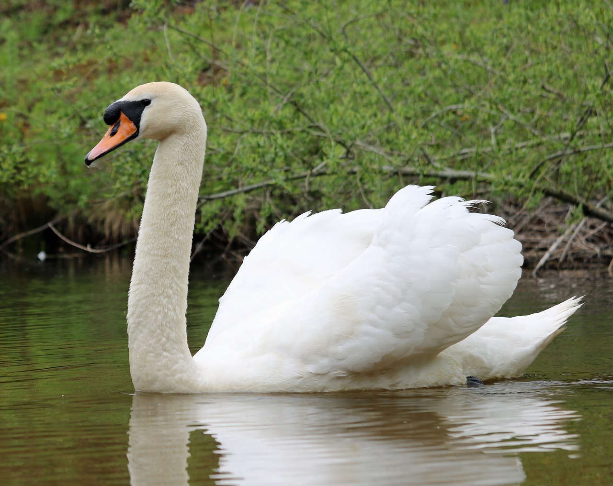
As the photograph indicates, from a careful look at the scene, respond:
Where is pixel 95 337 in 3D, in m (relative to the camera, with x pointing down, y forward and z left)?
(0.69, 13.43, 1.54)

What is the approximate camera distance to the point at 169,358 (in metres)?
9.43

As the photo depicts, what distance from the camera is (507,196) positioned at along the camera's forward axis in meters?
22.4

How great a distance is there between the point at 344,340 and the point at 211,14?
10418 mm

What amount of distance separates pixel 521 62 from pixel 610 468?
12.5 metres

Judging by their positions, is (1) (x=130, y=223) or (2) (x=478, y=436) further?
(1) (x=130, y=223)

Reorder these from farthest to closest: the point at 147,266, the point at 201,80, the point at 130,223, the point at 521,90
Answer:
the point at 201,80
the point at 130,223
the point at 521,90
the point at 147,266

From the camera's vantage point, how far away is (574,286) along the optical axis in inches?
665

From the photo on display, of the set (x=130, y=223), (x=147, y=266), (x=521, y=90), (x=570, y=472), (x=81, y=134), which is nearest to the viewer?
(x=570, y=472)

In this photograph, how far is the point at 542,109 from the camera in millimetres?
18016

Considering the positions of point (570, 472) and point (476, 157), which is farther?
point (476, 157)

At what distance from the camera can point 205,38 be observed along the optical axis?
3625 centimetres

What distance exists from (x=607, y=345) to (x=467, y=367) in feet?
4.52

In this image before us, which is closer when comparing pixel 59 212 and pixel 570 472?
pixel 570 472

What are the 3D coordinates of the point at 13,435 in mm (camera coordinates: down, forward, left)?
(817, 7789, 1243)

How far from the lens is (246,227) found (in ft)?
89.2

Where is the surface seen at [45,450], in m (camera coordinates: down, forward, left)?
(0.82, 7.24, 1.03)

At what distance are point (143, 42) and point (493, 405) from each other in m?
25.5

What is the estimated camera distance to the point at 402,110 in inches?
683

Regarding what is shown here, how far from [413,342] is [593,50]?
8569 mm

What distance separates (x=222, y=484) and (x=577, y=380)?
382 cm

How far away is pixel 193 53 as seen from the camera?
18.3 meters

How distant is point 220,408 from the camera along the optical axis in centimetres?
876
